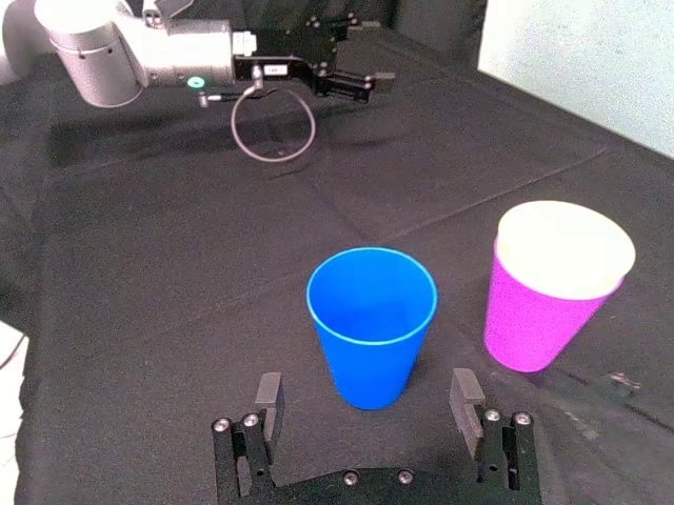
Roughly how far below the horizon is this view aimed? roughly 43 deg
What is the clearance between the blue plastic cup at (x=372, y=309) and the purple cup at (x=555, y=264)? roughly 3.7 cm
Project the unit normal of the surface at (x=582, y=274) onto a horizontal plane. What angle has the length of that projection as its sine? roughly 8 deg
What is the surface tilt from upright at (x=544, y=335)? roughly 8 deg
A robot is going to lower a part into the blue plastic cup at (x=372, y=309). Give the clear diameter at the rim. roughly 6.0 cm
